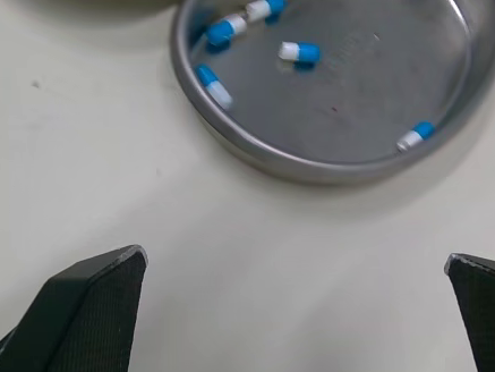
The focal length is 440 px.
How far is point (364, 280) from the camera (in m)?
0.163
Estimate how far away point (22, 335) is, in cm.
6.2
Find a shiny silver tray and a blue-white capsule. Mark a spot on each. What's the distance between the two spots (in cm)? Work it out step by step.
Shiny silver tray: pixel (412, 55), depth ≈ 21.3 cm
Blue-white capsule: pixel (205, 75), depth ≈ 17.0 cm
Difference across the image ≈ 9.9 cm
Depth difference = 21.3 - 17.0 = 4.3 cm
Distance = sqrt(difference across the image^2 + depth difference^2) = sqrt(9.9^2 + 4.3^2) = 10.8 cm
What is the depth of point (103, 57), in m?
0.174
